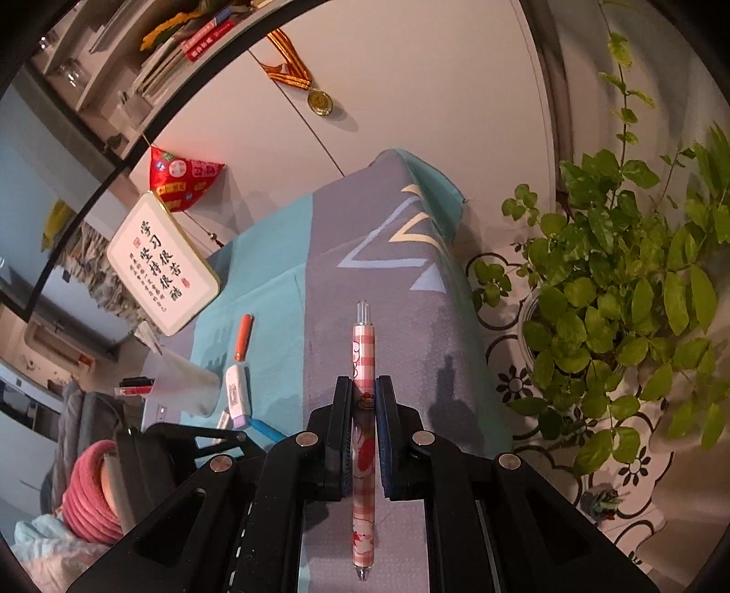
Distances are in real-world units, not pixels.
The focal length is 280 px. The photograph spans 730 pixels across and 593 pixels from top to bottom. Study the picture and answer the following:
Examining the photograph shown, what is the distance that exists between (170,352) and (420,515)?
0.321 meters

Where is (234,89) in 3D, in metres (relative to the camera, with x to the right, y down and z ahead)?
(-0.271, -0.468, 0.410)

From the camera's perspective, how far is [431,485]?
6.4 cm

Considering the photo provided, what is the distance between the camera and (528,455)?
0.513m

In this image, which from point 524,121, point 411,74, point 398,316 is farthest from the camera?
point 524,121

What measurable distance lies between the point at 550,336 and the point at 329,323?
1.057 feet

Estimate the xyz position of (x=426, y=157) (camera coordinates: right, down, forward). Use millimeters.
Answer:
(148, -358, 576)

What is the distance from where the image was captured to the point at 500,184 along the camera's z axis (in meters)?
0.618

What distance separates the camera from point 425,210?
0.317 m

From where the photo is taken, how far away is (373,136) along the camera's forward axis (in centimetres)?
53.8

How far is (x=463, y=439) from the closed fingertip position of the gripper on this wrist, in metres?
0.103

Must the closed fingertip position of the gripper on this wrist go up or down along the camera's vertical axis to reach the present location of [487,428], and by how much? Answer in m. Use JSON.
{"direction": "down", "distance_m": 0.053}

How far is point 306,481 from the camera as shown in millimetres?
67

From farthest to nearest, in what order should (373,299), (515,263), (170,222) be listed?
(515,263)
(170,222)
(373,299)

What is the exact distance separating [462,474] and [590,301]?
37.0cm

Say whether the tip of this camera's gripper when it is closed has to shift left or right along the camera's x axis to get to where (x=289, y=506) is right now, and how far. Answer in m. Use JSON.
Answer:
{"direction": "left", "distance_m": 0.018}

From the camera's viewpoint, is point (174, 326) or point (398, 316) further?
point (174, 326)

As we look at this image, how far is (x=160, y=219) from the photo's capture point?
371mm

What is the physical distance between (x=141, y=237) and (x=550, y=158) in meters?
0.930

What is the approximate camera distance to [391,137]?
0.537 meters

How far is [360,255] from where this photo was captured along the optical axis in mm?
321

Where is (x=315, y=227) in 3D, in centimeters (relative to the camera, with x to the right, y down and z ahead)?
(-7.0, -12.3, 39.9)

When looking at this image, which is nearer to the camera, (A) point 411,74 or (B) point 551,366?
(B) point 551,366

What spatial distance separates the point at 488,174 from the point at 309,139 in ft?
1.449

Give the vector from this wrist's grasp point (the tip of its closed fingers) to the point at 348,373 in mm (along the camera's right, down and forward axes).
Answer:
(-14, 20, 124)

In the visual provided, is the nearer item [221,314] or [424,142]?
[221,314]

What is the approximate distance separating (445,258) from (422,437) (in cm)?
22.9
